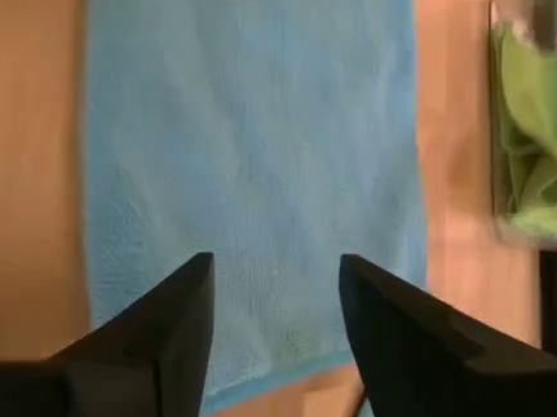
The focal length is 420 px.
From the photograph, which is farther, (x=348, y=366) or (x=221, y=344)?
(x=348, y=366)

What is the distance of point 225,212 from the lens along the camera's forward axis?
15.7 centimetres

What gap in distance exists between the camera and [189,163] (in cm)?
14.6

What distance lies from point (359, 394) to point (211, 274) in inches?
6.48

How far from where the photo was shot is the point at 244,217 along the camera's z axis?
16.4cm

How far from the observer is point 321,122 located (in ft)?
0.660

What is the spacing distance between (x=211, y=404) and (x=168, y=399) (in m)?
0.103

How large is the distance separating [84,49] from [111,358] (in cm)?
11.2

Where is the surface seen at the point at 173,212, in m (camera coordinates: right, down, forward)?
(-0.036, 0.001, 0.141)

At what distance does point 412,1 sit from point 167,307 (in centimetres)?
27.8

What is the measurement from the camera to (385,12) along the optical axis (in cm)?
25.0

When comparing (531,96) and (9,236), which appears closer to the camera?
(9,236)

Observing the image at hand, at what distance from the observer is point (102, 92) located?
0.407ft

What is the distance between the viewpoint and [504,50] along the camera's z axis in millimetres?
385

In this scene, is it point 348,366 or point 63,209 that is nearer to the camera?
point 63,209

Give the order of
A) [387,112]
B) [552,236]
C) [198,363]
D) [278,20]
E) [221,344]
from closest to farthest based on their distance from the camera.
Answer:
[198,363], [221,344], [278,20], [387,112], [552,236]

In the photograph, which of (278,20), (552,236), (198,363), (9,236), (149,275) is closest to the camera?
(198,363)

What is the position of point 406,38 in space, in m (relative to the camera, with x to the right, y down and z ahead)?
(0.080, -0.107, 0.268)

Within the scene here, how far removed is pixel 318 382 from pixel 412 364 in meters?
0.135

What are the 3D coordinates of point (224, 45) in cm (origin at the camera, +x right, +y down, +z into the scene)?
(-2.1, -6.3, 16.0)

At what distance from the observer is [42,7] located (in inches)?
4.40

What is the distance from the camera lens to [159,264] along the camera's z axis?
0.137m

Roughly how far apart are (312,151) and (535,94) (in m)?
0.318
